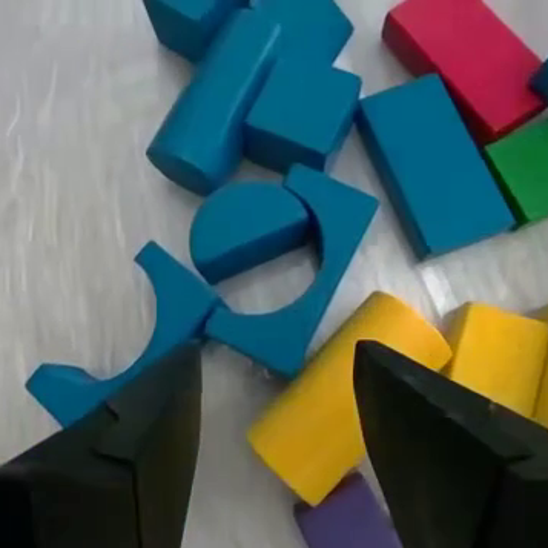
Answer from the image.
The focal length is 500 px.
Align with the yellow bar at pixel (x=330, y=402): left or right? Relative to my fingers, the yellow bar at pixel (x=330, y=402) is on my right.
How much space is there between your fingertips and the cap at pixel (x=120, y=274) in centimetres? I can't tell, because I don't see any cap.
